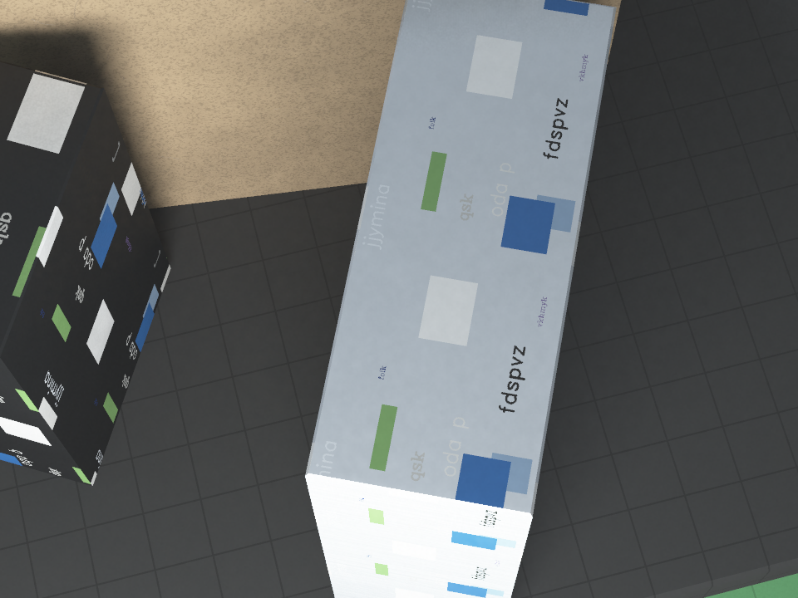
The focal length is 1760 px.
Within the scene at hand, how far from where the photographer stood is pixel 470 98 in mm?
535

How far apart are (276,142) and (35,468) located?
163 mm

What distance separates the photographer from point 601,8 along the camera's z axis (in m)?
0.545

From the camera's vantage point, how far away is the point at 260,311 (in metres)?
0.735

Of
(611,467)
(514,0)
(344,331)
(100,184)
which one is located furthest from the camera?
(611,467)

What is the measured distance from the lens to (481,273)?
20.28 inches

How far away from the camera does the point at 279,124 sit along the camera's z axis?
2.268 ft

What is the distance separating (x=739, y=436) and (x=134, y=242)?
0.254 meters

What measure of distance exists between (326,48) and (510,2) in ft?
0.361

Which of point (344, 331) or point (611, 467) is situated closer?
point (344, 331)

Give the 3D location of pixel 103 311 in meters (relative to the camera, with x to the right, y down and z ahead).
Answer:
(-0.110, 0.005, 0.656)

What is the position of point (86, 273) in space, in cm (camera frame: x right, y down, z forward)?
(-11.0, -0.9, 62.0)

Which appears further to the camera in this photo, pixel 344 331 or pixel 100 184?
pixel 100 184

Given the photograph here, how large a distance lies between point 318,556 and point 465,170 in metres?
0.229

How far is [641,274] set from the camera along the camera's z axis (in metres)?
0.739

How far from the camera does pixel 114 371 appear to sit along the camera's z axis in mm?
695

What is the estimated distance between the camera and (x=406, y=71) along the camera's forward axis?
53.8 centimetres

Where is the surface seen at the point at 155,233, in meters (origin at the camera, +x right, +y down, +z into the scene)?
(-0.097, -0.026, 0.701)

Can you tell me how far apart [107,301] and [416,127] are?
178 mm

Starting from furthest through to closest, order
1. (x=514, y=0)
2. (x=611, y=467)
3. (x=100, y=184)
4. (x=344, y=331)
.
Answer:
(x=611, y=467) > (x=100, y=184) > (x=514, y=0) > (x=344, y=331)

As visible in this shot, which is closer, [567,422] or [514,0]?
[514,0]

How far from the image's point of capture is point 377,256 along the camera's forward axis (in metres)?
0.517

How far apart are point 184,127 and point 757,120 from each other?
0.823 ft
